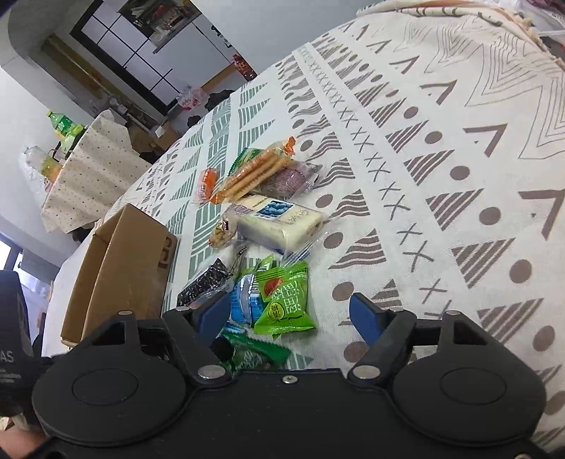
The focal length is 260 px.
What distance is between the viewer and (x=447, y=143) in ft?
0.62

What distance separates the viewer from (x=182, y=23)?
1.80 metres

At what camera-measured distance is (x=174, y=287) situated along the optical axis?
31.0 centimetres

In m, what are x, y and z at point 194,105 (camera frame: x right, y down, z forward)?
(-0.938, -1.244, 2.254)

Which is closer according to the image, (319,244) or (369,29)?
(319,244)

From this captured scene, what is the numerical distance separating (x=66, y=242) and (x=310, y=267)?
196.4 centimetres

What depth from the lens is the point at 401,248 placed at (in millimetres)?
175

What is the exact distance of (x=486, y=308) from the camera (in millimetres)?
121

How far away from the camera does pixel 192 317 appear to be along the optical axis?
97mm

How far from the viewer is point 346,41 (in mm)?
370

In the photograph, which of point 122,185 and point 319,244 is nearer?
point 319,244

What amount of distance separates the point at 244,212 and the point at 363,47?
326mm

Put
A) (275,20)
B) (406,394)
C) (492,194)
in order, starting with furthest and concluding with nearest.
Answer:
(275,20) > (492,194) > (406,394)

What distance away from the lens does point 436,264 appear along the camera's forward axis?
15.4 cm

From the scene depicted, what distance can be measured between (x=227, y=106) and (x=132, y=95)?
10.330 feet

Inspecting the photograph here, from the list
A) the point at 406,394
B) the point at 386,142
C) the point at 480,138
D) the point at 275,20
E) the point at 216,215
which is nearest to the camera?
the point at 406,394

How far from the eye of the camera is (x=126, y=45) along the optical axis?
2.07 meters

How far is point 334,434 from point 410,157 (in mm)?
219

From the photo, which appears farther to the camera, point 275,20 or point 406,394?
point 275,20

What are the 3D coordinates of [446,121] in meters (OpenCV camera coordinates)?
(0.145, -0.102, 0.197)

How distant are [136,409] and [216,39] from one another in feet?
9.20

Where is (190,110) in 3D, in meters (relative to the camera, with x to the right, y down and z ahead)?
(-1.008, -1.230, 2.335)

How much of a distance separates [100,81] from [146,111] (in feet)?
2.67
